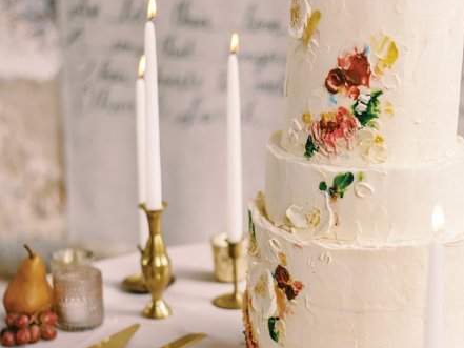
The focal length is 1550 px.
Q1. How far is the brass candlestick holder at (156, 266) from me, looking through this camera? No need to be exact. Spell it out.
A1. one hundred eighty-one centimetres

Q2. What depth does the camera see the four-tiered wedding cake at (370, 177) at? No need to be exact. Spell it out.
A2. one hundred fifty-two centimetres

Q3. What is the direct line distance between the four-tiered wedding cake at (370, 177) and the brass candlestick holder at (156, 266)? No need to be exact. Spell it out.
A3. thirty-eight centimetres

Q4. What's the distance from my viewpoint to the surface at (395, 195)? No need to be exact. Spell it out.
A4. one hundred fifty-two centimetres

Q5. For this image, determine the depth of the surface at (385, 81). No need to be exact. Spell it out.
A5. one hundred fifty-one centimetres

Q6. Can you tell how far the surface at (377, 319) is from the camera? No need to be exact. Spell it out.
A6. one hundred fifty-two centimetres

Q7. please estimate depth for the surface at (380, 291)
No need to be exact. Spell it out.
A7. one hundred fifty-two centimetres

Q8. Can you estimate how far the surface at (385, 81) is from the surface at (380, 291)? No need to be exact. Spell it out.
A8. twenty-one centimetres

